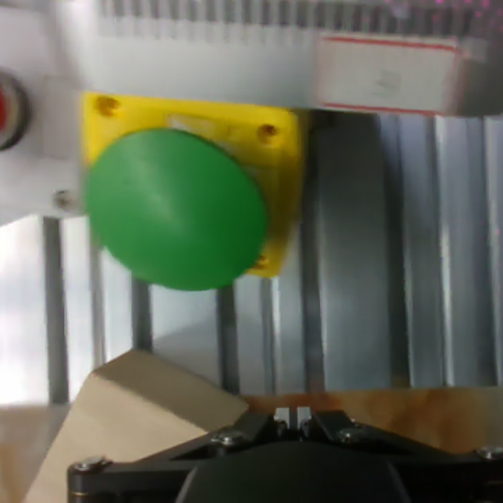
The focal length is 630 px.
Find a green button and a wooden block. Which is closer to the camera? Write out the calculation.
Green button: at (173, 196), depth ≈ 19.3 cm
Wooden block: at (146, 405), depth ≈ 23.7 cm
Compare the depths: 19.3 < 23.7
Closer: green button
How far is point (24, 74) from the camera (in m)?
0.22
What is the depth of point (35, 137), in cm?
22.2
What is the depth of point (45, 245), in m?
0.30
